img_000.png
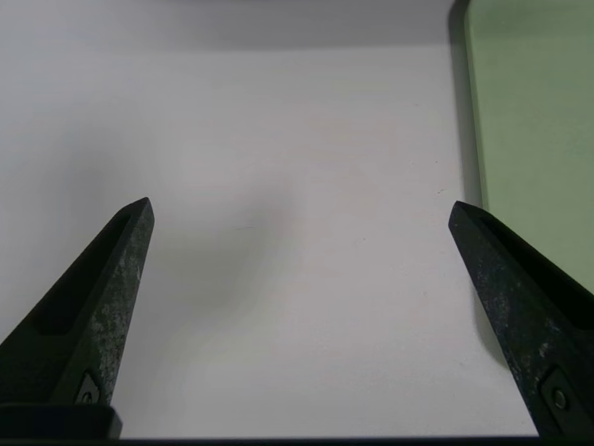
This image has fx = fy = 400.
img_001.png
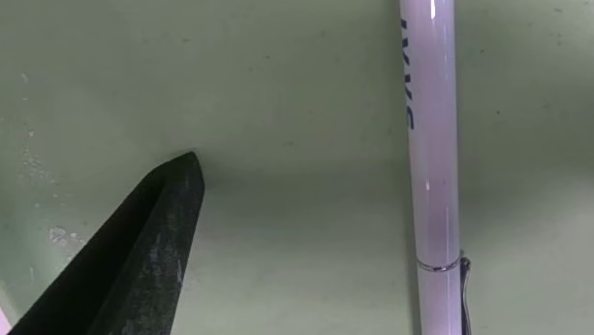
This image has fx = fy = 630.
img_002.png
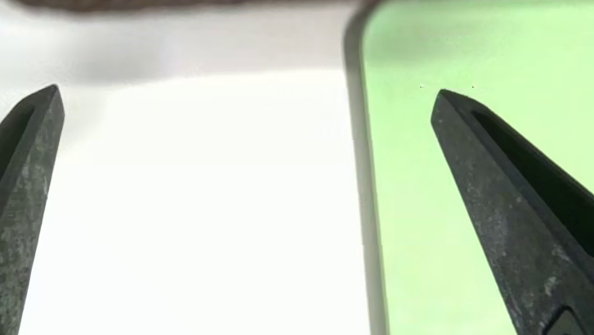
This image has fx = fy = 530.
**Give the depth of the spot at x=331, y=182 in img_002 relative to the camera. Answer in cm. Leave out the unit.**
33.4

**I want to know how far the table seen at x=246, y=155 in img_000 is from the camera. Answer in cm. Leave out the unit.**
26.5

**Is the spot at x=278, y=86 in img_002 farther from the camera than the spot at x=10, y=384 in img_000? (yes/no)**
yes

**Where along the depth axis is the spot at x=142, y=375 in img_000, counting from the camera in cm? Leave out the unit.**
23.2

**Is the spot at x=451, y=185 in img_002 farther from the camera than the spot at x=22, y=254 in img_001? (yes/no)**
yes

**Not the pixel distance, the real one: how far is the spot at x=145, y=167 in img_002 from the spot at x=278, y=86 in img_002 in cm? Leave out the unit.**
9.8

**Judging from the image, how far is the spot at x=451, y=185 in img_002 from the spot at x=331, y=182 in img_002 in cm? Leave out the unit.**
7.3

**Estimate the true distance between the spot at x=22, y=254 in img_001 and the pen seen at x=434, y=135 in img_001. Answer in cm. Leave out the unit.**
9.3

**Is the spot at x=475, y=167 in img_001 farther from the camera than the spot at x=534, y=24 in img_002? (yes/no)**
no

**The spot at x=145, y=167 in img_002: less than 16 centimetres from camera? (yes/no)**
no

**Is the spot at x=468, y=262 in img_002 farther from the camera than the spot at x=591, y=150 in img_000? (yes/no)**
yes

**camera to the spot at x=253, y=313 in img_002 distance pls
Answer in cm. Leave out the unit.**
31.8

